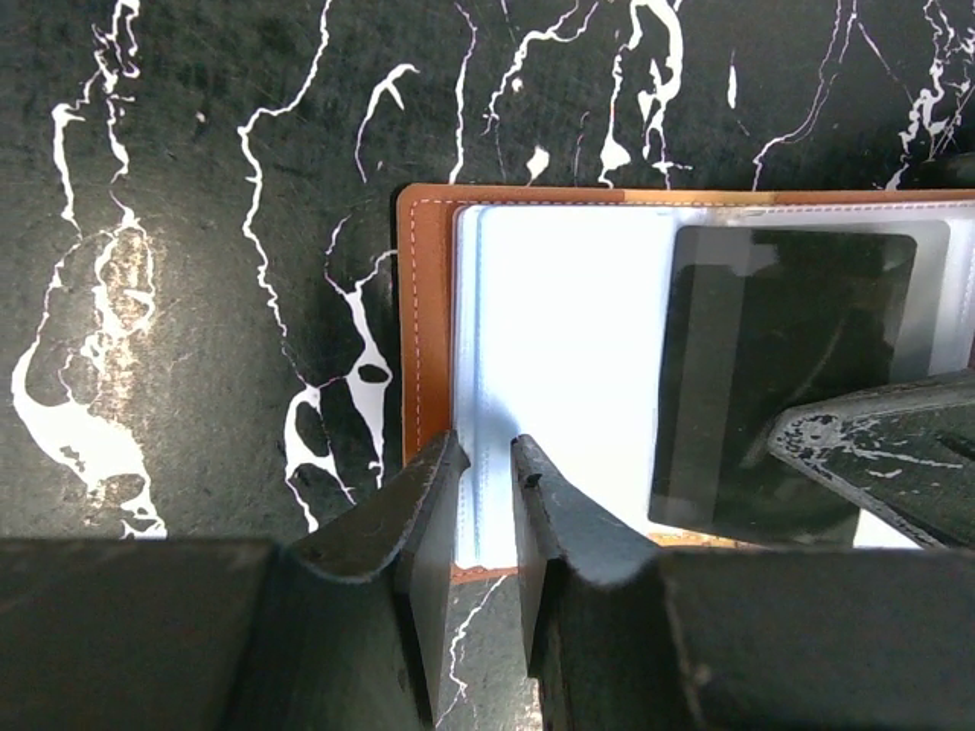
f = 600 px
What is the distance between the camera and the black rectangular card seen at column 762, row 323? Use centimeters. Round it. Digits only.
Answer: 15
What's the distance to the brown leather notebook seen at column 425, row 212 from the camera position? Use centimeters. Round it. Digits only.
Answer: 14
